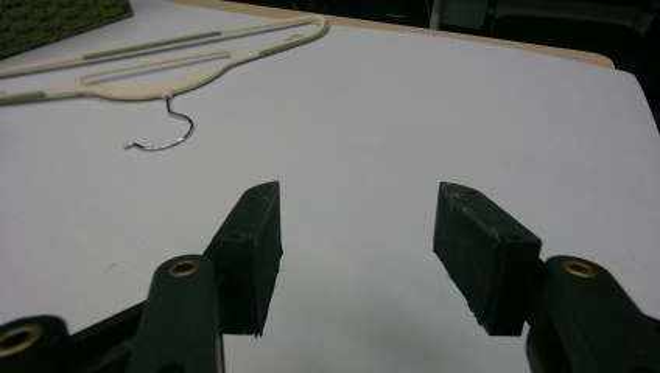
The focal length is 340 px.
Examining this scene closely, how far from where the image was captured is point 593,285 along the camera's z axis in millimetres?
63

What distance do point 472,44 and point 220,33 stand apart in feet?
0.984

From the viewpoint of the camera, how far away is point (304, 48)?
382mm

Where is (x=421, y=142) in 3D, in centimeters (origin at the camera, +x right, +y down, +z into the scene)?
(6.9, -3.3, 25.4)

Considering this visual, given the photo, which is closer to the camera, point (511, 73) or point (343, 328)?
point (343, 328)

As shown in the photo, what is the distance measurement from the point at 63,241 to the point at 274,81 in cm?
21.3

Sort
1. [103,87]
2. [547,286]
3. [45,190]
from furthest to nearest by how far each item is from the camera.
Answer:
[103,87] > [45,190] > [547,286]

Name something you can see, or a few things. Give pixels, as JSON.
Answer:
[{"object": "hanger", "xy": [142, 87]}]

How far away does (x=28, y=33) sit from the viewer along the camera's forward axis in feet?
1.277

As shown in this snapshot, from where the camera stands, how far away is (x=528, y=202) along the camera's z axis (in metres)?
0.207

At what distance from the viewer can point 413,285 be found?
0.552ft

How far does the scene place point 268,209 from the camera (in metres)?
0.086

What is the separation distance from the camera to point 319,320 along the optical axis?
0.156 metres

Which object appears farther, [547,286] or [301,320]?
[301,320]

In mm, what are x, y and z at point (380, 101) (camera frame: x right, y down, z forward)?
(45, -74, 296)

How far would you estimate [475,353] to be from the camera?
0.144 metres

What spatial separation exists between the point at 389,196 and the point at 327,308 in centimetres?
8.4

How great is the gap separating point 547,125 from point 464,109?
64mm
